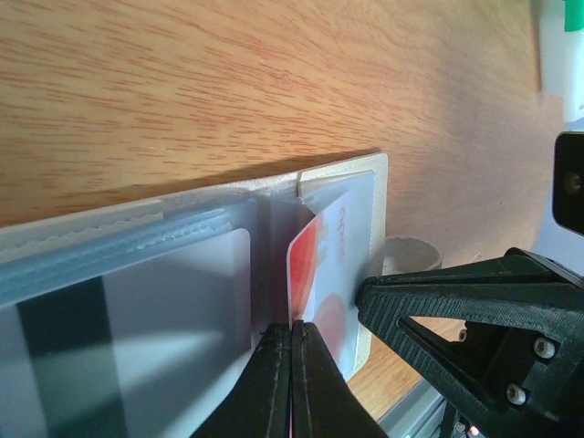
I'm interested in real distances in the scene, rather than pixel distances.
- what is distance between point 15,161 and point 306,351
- 0.065 m
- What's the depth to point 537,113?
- 0.359 m
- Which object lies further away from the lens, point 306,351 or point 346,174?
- Point 346,174
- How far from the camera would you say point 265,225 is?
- 0.097 m
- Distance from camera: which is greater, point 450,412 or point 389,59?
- Point 450,412
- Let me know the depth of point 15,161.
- 0.060 m
